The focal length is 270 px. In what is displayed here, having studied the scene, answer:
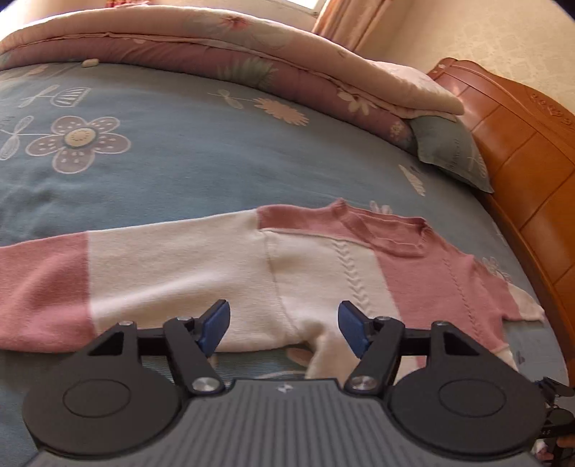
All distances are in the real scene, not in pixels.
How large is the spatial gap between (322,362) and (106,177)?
10.06 inches

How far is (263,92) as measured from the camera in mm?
511

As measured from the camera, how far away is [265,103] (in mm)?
466

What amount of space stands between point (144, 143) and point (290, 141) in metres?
0.229

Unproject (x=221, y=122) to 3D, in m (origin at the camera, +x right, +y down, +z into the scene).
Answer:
(-0.091, -0.173, 0.350)

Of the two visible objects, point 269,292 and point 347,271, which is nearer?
point 269,292

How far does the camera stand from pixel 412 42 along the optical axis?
1.595 metres

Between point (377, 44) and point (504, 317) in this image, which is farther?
point (377, 44)

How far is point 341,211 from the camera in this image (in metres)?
0.337

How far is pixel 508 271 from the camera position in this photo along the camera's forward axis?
1.953 feet

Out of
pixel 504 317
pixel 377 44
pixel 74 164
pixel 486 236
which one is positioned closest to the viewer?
pixel 74 164

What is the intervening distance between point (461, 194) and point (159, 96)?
0.891 metres

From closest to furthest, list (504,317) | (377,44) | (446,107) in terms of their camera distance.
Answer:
(504,317), (446,107), (377,44)

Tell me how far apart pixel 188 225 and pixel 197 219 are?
0.011 metres

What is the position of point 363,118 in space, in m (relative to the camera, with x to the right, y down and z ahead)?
(0.224, -0.356, 0.685)

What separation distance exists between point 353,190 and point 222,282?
27.5 centimetres

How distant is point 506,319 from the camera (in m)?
0.407

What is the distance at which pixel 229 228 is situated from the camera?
232 mm

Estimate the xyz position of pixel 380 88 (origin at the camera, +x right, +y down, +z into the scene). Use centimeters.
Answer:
(27.9, -45.1, 65.6)

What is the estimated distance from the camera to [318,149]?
1.428 ft

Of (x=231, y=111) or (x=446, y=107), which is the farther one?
(x=446, y=107)

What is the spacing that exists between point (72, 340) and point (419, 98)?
3.189 feet

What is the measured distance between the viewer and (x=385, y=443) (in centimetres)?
4.0
